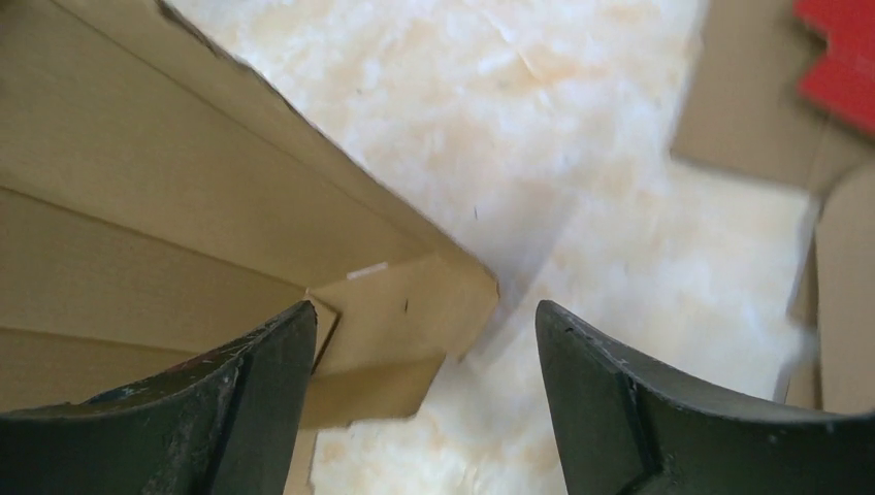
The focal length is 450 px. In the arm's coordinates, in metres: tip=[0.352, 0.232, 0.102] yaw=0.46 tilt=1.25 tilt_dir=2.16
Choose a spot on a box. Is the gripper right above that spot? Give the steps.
Box: at (754, 131)
Where the gripper would land: (489, 348)
Gap right in the image ~ 0.132 m
Gap up in the image ~ 0.089 m
Image right, in the arm's axes = (cos(yaw), sin(yaw)) = (cos(0.46), sin(0.46)) = (0.896, 0.444)
Image up, in the arm's axes = (-sin(yaw), cos(yaw)) = (-0.444, 0.896)
Move = gap right * image right + gap up * image up = 0.132 * (0.896, 0.444) + 0.089 * (-0.444, 0.896) = (0.079, 0.138) m
New position = tip + move = (0.352, 0.232) + (0.079, 0.138) = (0.431, 0.370) m
Distance to move = sqrt(0.079**2 + 0.138**2) = 0.159 m
Lined up (within 0.02 m)? 0.159 >= 0.02, so no
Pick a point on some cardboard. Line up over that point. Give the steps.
Cardboard: at (192, 213)
Where the gripper would land: (489, 348)
Gap right in the image ~ -0.100 m
Gap up in the image ~ 0.046 m
Image right, in the arm's axes = (cos(yaw), sin(yaw)) = (cos(0.46), sin(0.46)) = (0.896, 0.444)
Image up, in the arm's axes = (-sin(yaw), cos(yaw)) = (-0.444, 0.896)
Move = gap right * image right + gap up * image up = -0.100 * (0.896, 0.444) + 0.046 * (-0.444, 0.896) = (-0.110, -0.003) m
New position = tip + move = (0.352, 0.232) + (-0.110, -0.003) = (0.242, 0.229) m
Distance to move = sqrt((-0.110)**2 + (-0.003)**2) = 0.110 m
Lined up before moving (within 0.02 m)? 0.110 >= 0.02, so no
